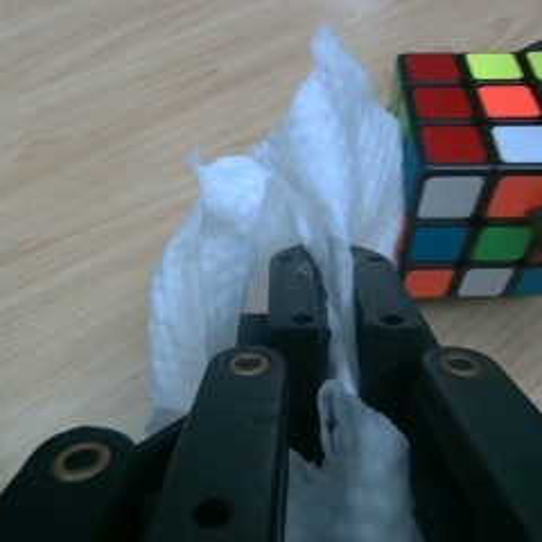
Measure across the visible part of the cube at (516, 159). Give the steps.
Physical span ≈ 7.5 cm
Edges: (514, 53), (519, 294)
Span in pixels = √((519 - 514)² + (294 - 53)²) = 241 px
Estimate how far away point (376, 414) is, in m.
0.08
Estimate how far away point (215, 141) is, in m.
0.24
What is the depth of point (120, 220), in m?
0.21
